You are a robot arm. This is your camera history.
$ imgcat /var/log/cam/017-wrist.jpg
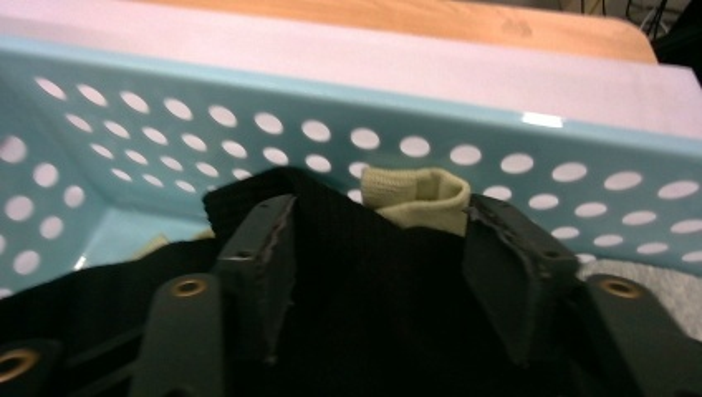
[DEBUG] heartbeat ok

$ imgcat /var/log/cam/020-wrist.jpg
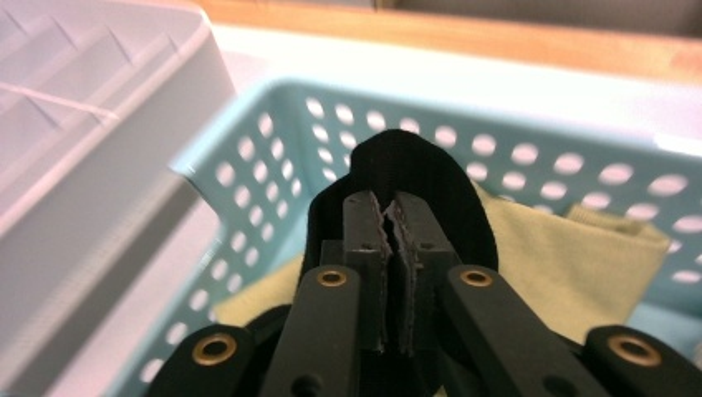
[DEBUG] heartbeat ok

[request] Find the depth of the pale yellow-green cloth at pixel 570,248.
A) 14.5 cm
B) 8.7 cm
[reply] A
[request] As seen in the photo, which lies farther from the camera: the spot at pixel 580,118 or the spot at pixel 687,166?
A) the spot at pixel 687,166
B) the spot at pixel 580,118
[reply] B
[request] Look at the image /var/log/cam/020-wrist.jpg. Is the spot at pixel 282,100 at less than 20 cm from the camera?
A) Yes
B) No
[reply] A
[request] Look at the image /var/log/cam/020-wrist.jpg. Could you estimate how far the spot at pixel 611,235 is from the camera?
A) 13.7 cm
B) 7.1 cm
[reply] A
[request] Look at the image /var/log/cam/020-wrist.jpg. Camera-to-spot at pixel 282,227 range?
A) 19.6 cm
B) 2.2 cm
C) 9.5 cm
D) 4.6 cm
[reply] A
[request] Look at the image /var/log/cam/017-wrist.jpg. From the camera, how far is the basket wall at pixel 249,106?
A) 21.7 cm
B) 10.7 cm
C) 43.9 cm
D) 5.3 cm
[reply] B
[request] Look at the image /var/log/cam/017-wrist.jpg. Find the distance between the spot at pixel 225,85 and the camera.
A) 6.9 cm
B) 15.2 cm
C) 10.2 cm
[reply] C
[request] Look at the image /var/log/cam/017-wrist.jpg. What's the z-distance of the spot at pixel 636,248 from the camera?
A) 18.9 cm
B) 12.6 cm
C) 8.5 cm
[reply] B
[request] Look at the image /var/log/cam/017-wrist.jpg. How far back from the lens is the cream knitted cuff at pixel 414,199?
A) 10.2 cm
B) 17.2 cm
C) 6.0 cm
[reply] A
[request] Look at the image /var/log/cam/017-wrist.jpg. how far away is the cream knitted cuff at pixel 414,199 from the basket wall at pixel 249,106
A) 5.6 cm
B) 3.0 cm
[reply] A
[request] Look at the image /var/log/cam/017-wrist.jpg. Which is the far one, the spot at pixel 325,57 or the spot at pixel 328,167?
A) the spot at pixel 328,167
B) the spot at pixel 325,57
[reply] B
